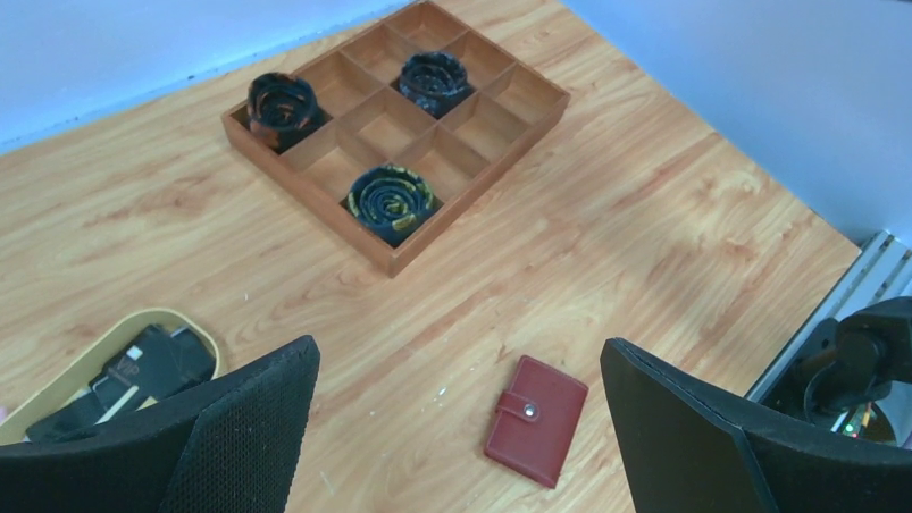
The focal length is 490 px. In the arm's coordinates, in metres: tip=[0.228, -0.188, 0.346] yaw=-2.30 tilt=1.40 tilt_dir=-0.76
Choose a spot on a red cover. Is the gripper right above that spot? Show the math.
Red cover: pixel (543, 397)
Spot straight below the gripper: (405, 482)
Gap right in the image: about 0.126 m
Gap up in the image: about 0.079 m
Image right, in the arm's axes = (cos(yaw), sin(yaw)) = (cos(-2.30), sin(-2.30)) = (-0.666, -0.746)
Image up, in the arm's axes = (-sin(yaw), cos(yaw)) = (0.746, -0.666)
Move = gap right * image right + gap up * image up = 0.126 * (-0.666, -0.746) + 0.079 * (0.746, -0.666) = (-0.025, -0.147) m
New position = tip + move = (0.228, -0.188) + (-0.025, -0.147) = (0.203, -0.335) m
Length of the move = sqrt((-0.025)^2 + (-0.147)^2) = 0.149 m
Lined up (within 0.02 m)? 0.149 >= 0.02, so no
